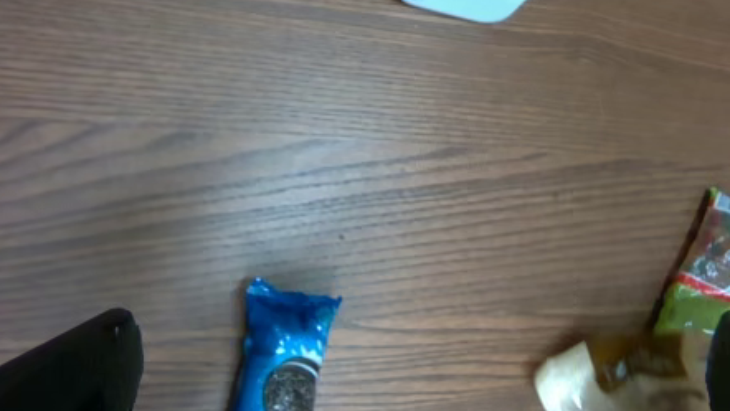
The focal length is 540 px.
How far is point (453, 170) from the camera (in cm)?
39.3
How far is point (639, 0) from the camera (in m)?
0.481
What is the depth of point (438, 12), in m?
0.406
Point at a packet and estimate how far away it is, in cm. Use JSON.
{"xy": [288, 316], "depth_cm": 31.0}
